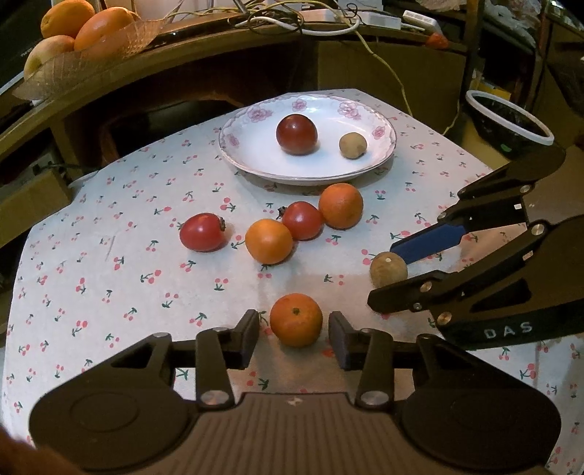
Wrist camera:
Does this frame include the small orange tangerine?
yes
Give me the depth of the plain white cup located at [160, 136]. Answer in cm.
not in this picture
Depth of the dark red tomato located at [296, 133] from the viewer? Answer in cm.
24
